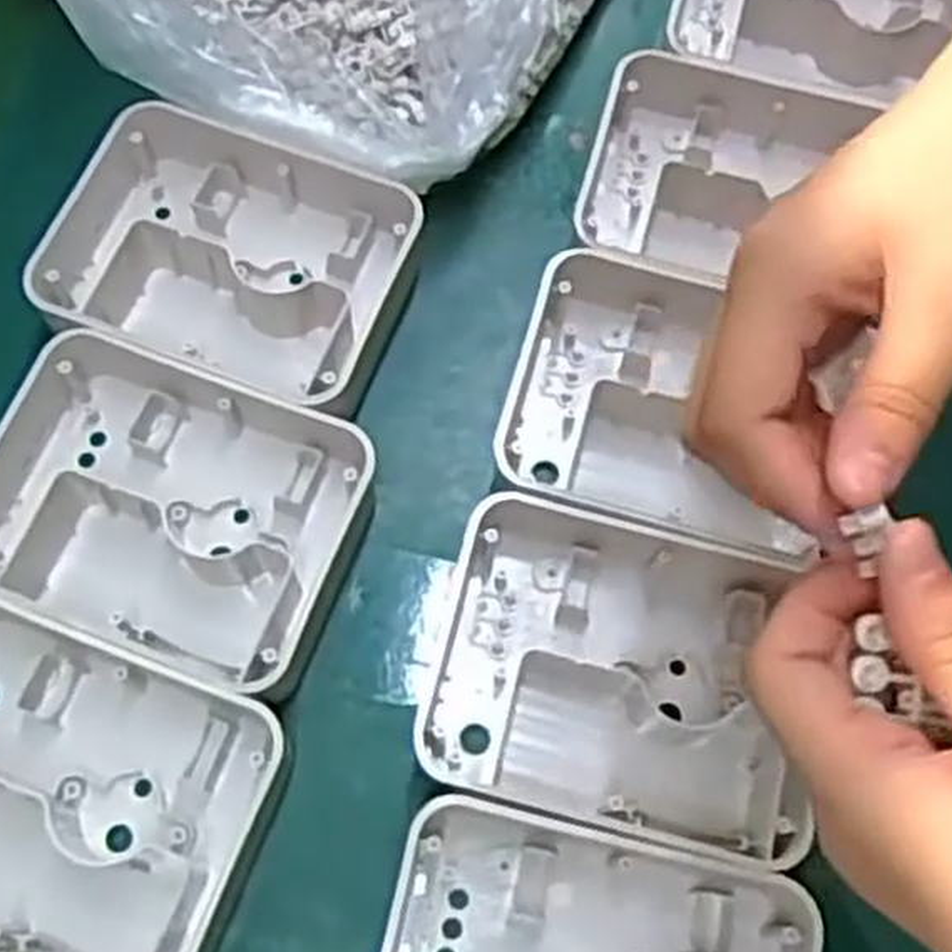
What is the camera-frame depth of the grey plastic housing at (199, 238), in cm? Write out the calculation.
Opposite edges: (68, 198), (397, 314)
True size parallel to the image plane ≈ 13.6 cm
Size in the image = √((397 - 68)² + (314 - 198)²) = 349 px
Focal length ≈ 1220 px
Depth = focal length × true size / size in the image = 1220 × 13.6 / 349 = 47.5 cm
